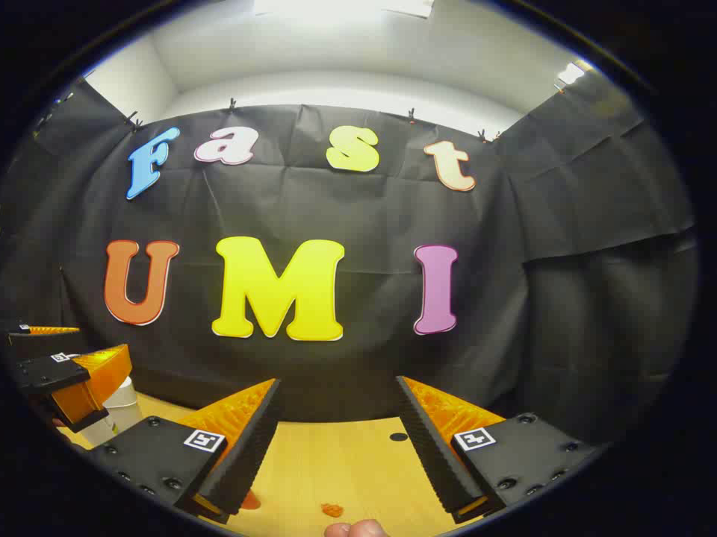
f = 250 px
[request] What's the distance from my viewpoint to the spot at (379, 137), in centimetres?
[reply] Somewhere near 86.9 cm.
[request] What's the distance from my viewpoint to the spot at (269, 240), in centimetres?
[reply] Somewhere near 65.5 cm.
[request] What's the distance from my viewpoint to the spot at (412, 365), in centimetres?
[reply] Somewhere near 69.8 cm.
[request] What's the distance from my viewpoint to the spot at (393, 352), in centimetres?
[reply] Somewhere near 68.2 cm.
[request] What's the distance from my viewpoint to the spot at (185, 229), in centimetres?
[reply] Somewhere near 59.1 cm.
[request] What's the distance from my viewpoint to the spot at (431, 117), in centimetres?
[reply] Somewhere near 97.3 cm.
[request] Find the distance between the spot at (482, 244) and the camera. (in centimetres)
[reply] The spot at (482, 244) sits about 80.7 cm away.
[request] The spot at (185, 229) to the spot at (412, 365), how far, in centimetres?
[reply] It's about 87.4 cm.
